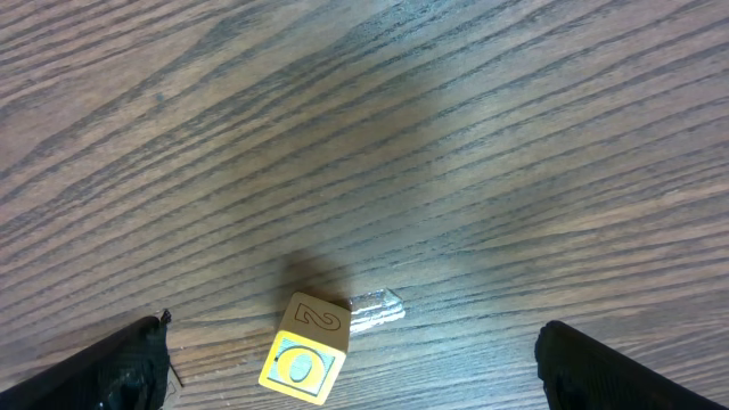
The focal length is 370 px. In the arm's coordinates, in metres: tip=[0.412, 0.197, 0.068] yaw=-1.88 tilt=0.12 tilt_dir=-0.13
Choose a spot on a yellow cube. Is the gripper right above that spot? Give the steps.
Yellow cube: at (308, 353)
Spot straight below the gripper: (365, 231)
Gap right in the image ≈ -0.022 m
Gap up in the image ≈ -0.042 m
Image right, in the arm's axes = (cos(yaw), sin(yaw)) = (cos(-1.88), sin(-1.88)) = (-0.304, -0.953)
Image up, in the arm's axes = (-sin(yaw), cos(yaw)) = (0.953, -0.304)
Move = gap right × image right + gap up × image up = -0.022 × (-0.304, -0.953) + (-0.042) × (0.953, -0.304) = (-0.033, 0.034) m
Goal = tip + move = (0.412, 0.197) + (-0.033, 0.034) = (0.379, 0.231) m
Distance to move = √((-0.033)² + 0.034²) = 0.047 m
Lined up (within 0.02 m)? 0.047 ≥ 0.02, so no
